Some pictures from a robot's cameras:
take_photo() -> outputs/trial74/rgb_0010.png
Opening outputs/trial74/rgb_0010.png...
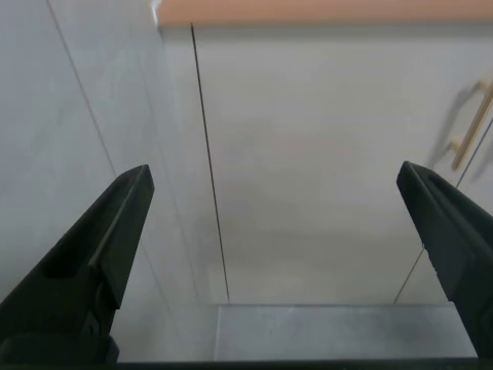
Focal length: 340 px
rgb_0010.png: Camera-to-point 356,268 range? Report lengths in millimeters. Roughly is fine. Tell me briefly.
It's 658 mm away.
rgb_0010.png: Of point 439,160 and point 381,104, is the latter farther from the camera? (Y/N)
N.
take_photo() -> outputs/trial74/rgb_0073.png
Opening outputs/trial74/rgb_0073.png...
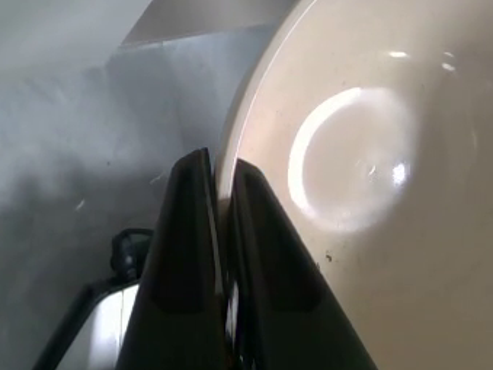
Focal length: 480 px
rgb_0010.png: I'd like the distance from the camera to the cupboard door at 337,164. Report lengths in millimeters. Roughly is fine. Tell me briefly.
The cupboard door at 337,164 sits about 461 mm away.
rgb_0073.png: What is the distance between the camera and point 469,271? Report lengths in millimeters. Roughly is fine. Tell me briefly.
Depth: 177 mm.
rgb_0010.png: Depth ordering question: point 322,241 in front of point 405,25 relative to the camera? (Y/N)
N.
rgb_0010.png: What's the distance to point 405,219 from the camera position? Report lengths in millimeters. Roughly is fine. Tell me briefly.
Around 545 mm.
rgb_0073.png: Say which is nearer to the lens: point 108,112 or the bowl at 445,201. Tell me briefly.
The bowl at 445,201, it seems.
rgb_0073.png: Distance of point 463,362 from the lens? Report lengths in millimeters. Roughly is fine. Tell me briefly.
About 162 mm from the camera.
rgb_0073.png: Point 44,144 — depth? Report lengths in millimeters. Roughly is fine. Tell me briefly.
Its depth is about 630 mm.
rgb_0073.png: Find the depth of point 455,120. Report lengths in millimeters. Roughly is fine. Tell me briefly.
Point 455,120 sits about 177 mm away.
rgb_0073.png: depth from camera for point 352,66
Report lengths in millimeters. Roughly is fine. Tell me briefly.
160 mm, roughly.
